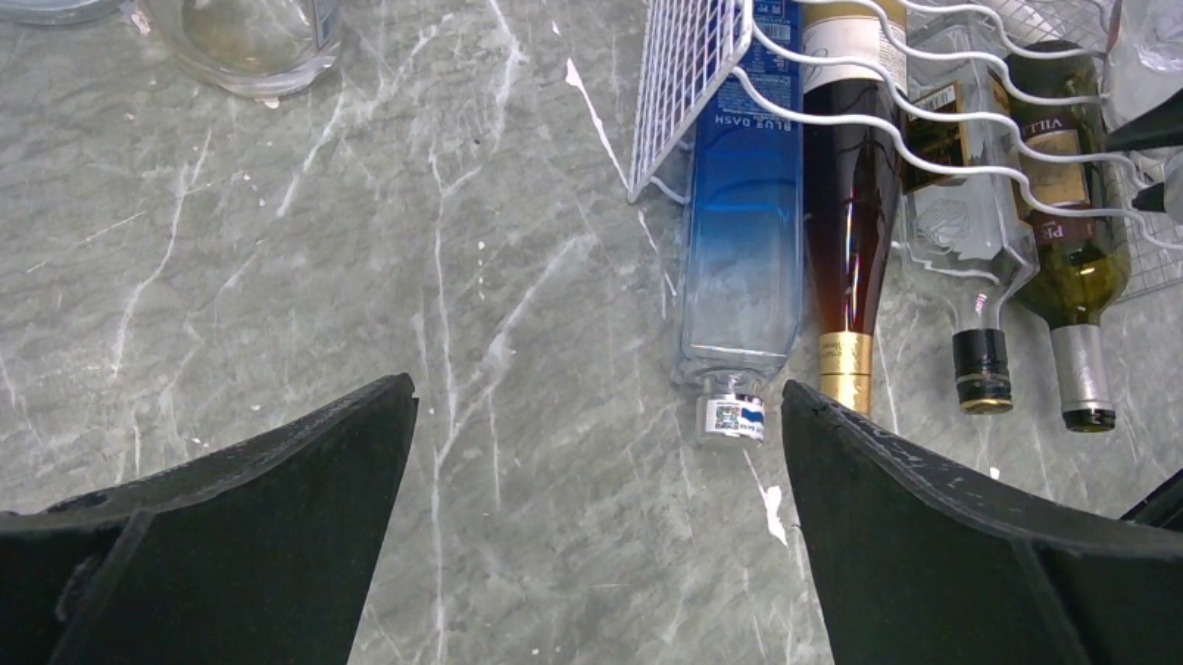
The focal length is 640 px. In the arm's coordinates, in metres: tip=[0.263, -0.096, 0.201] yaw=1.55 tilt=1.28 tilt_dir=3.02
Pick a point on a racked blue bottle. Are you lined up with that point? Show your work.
Racked blue bottle: at (739, 321)
Spot straight below the gripper: (486, 484)
Gap right in the picture ~ 0.105 m
Gap up in the picture ~ 0.075 m
Picture right, in the arm's axes = (cos(yaw), sin(yaw)) = (cos(1.55), sin(1.55)) = (0.021, 1.000)
Picture up, in the arm's axes = (-sin(yaw), cos(yaw)) = (-1.000, 0.021)
Move = gap right * picture right + gap up * picture up = 0.105 * (0.021, 1.000) + 0.075 * (-1.000, 0.021) = (-0.073, 0.107) m
Target = tip + move = (0.263, -0.096) + (-0.073, 0.107) = (0.190, 0.011) m
Length of the move = sqrt((-0.073)**2 + 0.107**2) = 0.130 m
Lined up (within 0.02 m)? 0.130 >= 0.02, so no
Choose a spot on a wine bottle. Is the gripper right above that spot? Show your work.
Wine bottle: at (851, 161)
Spot straight below the gripper: (486, 484)
Gap right in the picture ~ 0.195 m
Gap up in the picture ~ 0.195 m
Picture right, in the arm's axes = (cos(yaw), sin(yaw)) = (cos(1.55), sin(1.55)) = (0.021, 1.000)
Picture up, in the arm's axes = (-sin(yaw), cos(yaw)) = (-1.000, 0.021)
Move = gap right * picture right + gap up * picture up = 0.195 * (0.021, 1.000) + 0.195 * (-1.000, 0.021) = (-0.191, 0.199) m
Target = tip + move = (0.263, -0.096) + (-0.191, 0.199) = (0.072, 0.103) m
Length of the move = sqrt((-0.191)**2 + 0.199**2) = 0.276 m
Lined up (within 0.02 m)? 0.276 >= 0.02, so no
